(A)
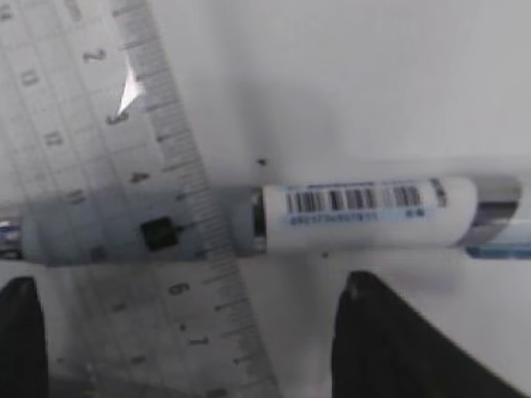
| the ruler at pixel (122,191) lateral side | left |
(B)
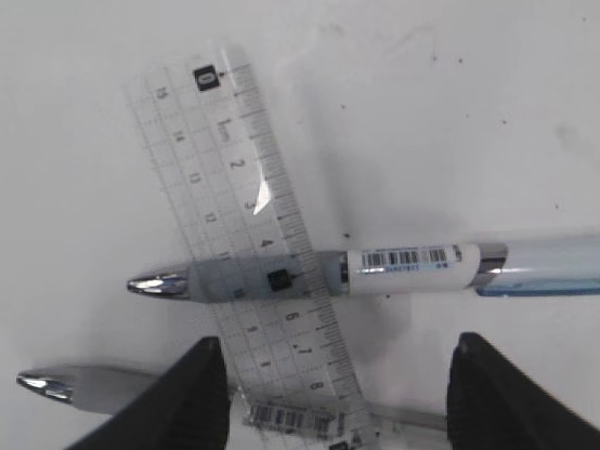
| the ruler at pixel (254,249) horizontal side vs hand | left |
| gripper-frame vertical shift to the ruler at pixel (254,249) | up 1.7 cm |
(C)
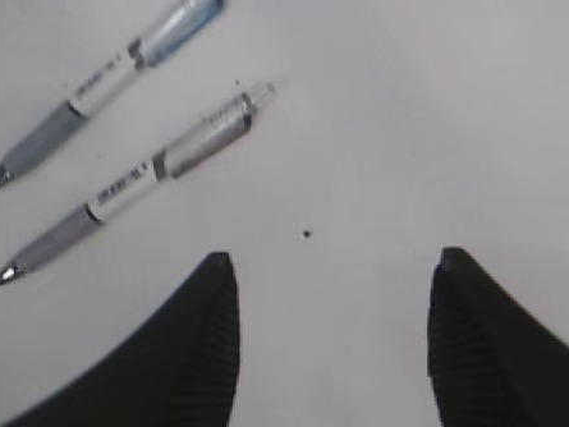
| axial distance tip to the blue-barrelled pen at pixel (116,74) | 16.0 cm |
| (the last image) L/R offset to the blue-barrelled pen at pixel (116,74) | left 8.9 cm |
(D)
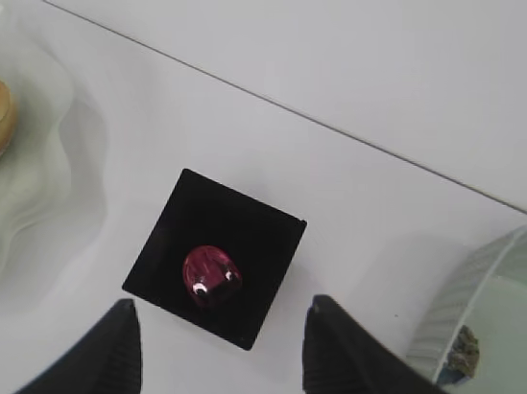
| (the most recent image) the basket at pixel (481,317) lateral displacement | right 18.6 cm |
